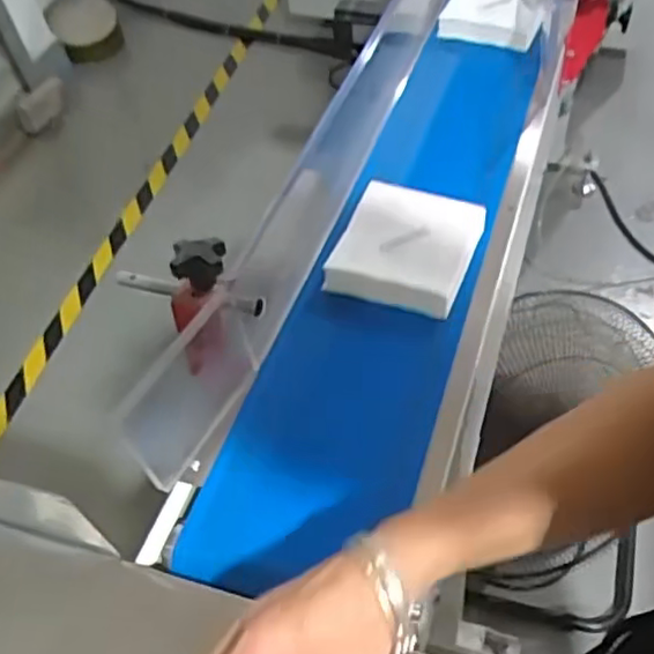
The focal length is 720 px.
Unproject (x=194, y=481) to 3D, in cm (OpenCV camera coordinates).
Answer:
(-9.8, 11.7, 55.8)

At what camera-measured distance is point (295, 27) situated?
7.896ft

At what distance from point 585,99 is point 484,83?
173.8 cm

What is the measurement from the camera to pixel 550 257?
1.66 metres

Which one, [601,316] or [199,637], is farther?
[601,316]

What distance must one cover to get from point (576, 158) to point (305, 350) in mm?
1442

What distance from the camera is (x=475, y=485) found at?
39.0 centimetres

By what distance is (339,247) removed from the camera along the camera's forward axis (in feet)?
2.14

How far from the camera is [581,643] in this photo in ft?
4.03

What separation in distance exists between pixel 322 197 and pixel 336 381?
0.18 meters

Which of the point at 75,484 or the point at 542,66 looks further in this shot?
the point at 75,484

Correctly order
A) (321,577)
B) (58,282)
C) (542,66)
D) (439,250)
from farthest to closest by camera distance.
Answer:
(58,282)
(542,66)
(439,250)
(321,577)

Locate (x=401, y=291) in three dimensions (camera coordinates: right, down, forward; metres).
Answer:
(0.066, -0.031, 0.626)

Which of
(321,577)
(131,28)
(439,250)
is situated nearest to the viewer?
(321,577)

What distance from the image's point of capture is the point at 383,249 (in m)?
0.65

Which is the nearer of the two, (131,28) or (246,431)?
(246,431)

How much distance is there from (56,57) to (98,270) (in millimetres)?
827

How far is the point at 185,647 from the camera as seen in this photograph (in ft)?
2.02

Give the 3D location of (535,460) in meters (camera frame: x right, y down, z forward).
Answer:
(0.119, 0.076, 0.398)

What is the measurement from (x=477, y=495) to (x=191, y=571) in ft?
0.80

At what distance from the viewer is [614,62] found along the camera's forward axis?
7.443 feet

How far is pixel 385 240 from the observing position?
2.147 feet

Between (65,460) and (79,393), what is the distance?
0.582 feet
